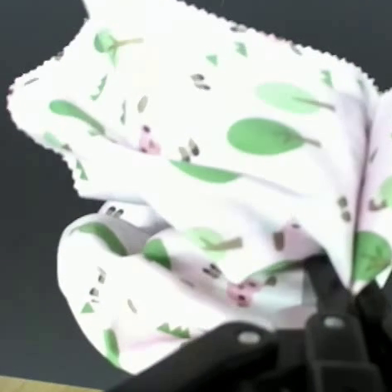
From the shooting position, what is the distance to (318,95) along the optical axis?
0.515ft

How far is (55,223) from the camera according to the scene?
1.542 ft

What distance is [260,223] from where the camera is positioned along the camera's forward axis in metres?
0.157

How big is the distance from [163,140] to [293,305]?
57 millimetres

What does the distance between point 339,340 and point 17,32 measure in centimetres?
36.2

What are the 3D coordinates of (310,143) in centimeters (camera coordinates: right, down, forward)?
(2.9, -1.3, 15.5)

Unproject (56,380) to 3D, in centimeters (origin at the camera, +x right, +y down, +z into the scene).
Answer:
(-12.0, 16.0, 52.6)

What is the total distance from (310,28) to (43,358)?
34.3 cm

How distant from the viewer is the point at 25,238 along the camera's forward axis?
1.574 ft

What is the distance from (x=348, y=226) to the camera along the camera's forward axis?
14.9 cm

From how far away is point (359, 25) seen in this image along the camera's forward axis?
1.258 feet

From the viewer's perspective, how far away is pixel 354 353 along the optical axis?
4.49 inches

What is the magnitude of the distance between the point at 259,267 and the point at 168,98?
0.052 m

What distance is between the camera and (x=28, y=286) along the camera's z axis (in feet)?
1.629

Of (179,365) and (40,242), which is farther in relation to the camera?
(40,242)

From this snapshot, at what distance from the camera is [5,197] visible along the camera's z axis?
470 mm

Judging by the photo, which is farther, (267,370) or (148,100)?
(148,100)

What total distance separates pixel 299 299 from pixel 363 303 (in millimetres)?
24

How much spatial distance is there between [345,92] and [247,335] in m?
0.071

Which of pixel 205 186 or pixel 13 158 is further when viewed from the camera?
pixel 13 158

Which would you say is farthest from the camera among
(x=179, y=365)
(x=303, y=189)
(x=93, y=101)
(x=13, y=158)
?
(x=13, y=158)

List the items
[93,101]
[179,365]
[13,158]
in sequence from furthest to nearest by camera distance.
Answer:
[13,158] > [93,101] > [179,365]

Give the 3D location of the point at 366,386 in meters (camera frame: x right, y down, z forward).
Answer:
(0.028, 0.031, 0.096)
